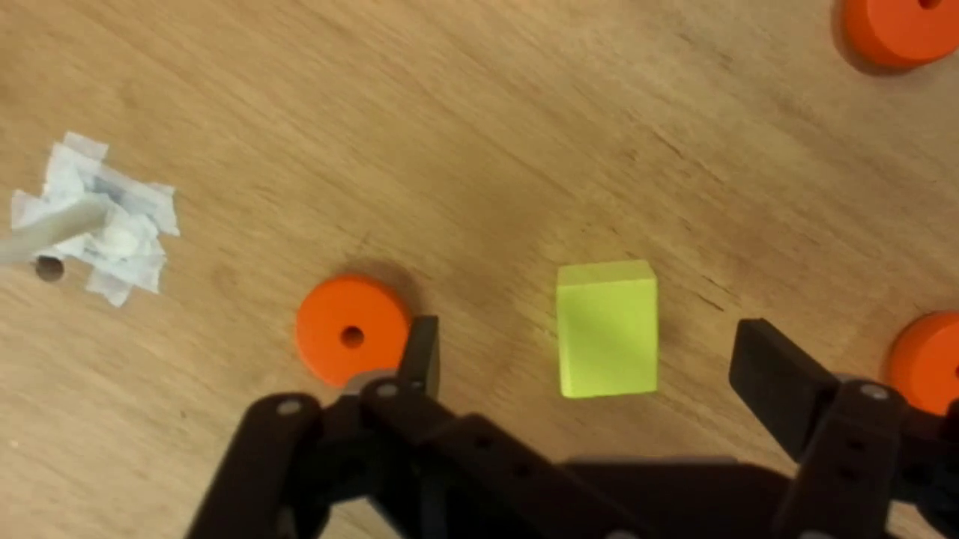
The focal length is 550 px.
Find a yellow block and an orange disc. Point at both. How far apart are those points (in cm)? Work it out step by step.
Yellow block: pixel (607, 336), depth ≈ 15.6 cm
Orange disc: pixel (351, 319), depth ≈ 17.2 cm
Offset in the image plane ≈ 7.7 cm
Depth offset = 17.2 - 15.6 = 1.6 cm
Straight-line distance = √(offset in the image plane² + depth offset²) = √(7.7² + 1.6²) = 7.9 cm
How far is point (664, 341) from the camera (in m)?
0.187
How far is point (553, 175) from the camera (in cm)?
17.4
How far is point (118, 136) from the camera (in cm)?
16.9
